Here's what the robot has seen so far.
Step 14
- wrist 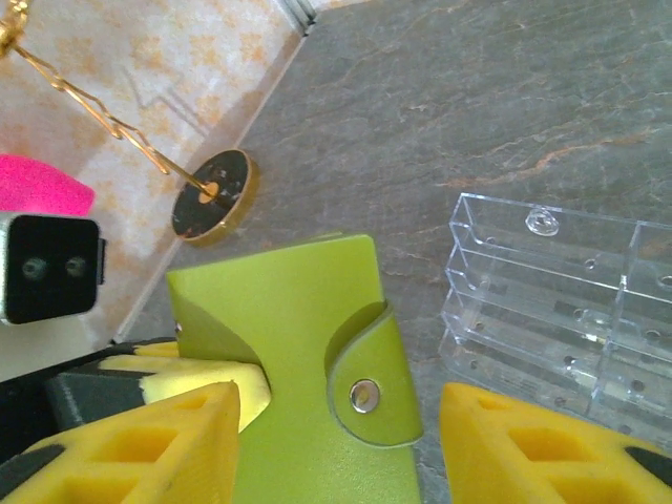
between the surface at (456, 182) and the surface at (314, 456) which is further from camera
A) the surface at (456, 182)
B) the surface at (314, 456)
A)
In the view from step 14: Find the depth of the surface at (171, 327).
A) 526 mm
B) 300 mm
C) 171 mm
A)
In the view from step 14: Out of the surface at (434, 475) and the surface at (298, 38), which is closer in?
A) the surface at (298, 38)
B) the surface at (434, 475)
B)
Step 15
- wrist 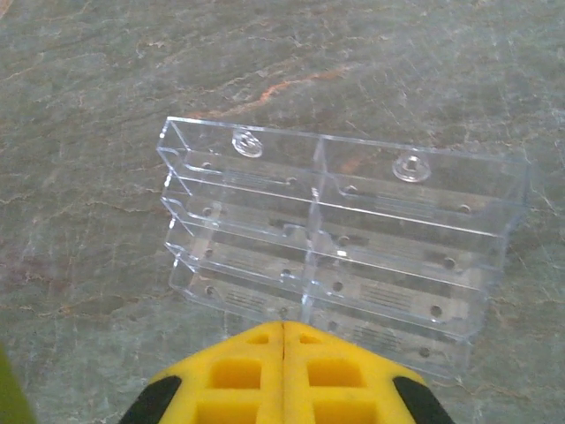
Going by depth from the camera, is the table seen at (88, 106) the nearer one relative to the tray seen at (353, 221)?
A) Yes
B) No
B)
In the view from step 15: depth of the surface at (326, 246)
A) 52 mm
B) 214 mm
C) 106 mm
B)
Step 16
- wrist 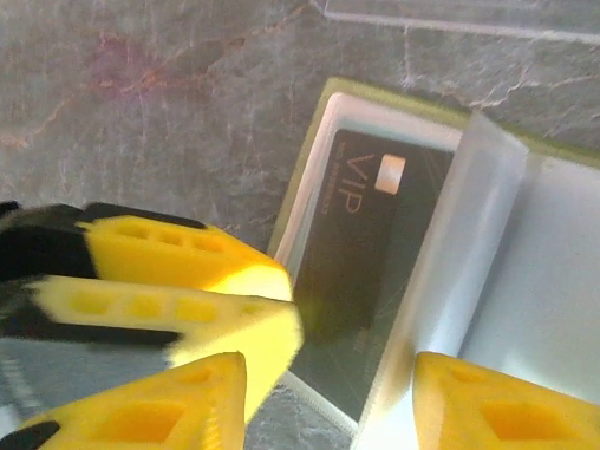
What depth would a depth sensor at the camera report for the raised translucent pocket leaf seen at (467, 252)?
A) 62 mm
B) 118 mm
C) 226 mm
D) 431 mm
B)
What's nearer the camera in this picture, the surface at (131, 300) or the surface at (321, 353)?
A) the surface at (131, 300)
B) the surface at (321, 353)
A)
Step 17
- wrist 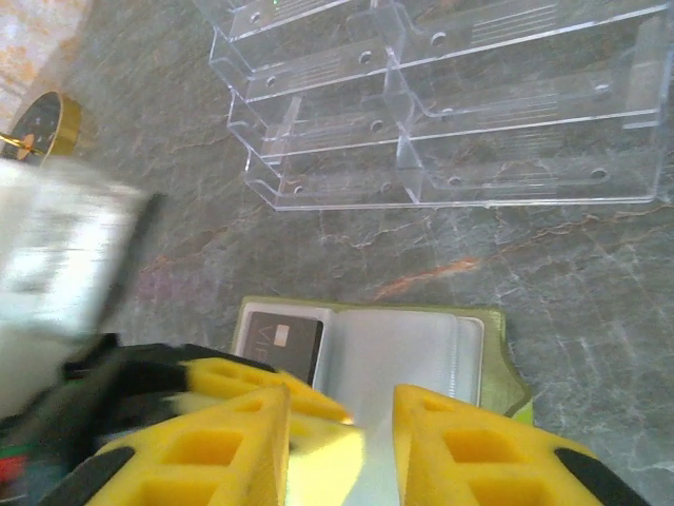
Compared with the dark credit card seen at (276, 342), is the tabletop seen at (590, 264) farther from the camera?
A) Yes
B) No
B)
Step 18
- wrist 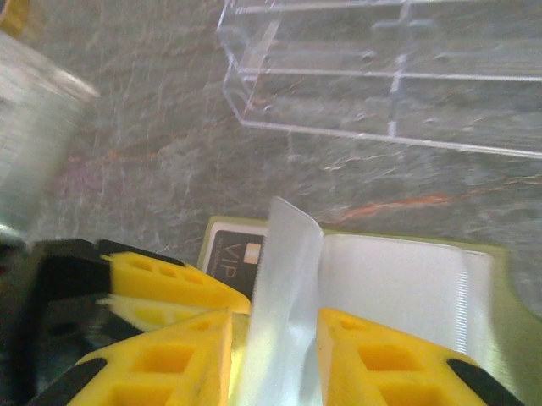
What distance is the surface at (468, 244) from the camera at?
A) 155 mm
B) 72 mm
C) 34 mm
A)
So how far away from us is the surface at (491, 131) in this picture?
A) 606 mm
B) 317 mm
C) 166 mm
C)
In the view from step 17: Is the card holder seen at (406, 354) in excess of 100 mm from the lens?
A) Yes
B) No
A)
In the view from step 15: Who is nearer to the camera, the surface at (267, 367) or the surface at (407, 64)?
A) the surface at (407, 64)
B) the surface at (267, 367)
B)
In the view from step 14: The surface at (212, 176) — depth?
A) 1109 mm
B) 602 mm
B)
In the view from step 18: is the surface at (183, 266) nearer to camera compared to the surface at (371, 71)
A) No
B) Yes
B)
